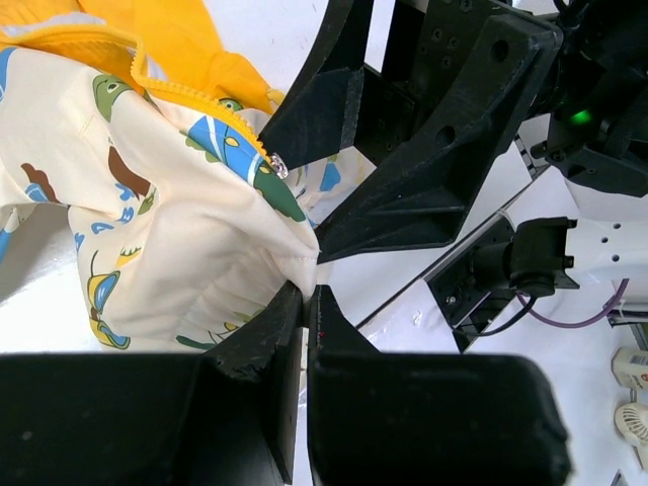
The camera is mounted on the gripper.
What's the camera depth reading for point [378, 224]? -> 175 mm
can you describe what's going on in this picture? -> black robot grippers are holding a cream piece of clothing with a colorful cartoon print and a yellow zipper. one gripper is close to the camera at the bottom, and another reaches in from the upper right. it's all over a white surface, with part of a white robot arm and some cables off to the right.
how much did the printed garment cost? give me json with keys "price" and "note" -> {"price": null, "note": "can't tell the price from a photo"}
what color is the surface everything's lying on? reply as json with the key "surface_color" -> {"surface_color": "white"}
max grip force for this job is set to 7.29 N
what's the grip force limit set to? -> 7.29 N
